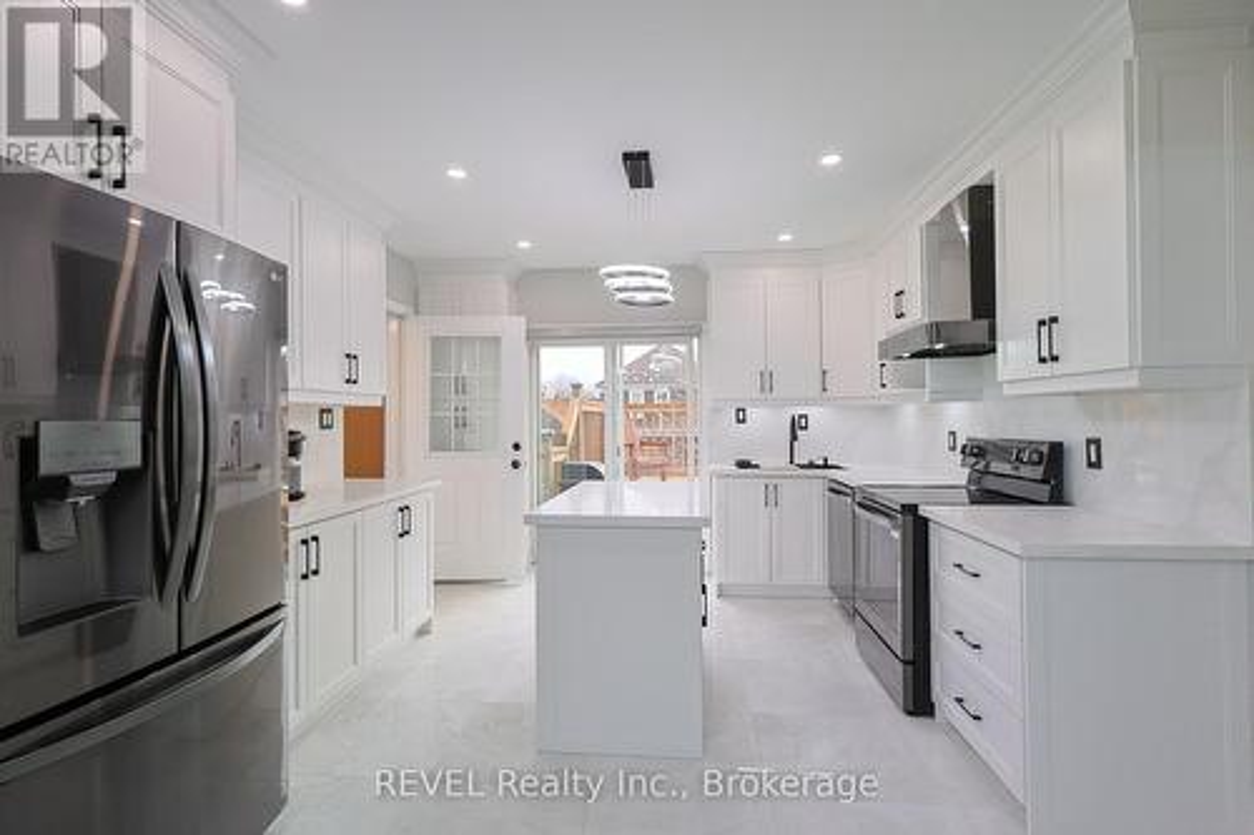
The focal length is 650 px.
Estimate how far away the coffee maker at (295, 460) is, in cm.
312.1
